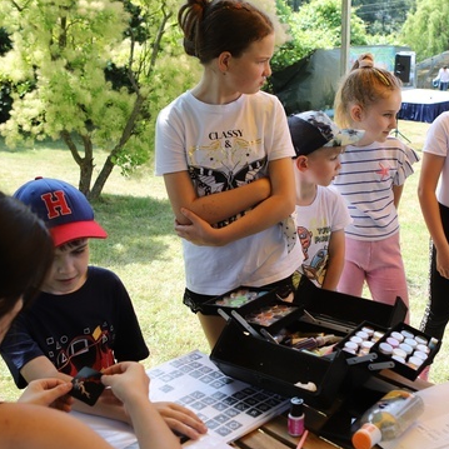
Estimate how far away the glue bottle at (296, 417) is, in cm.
135.3
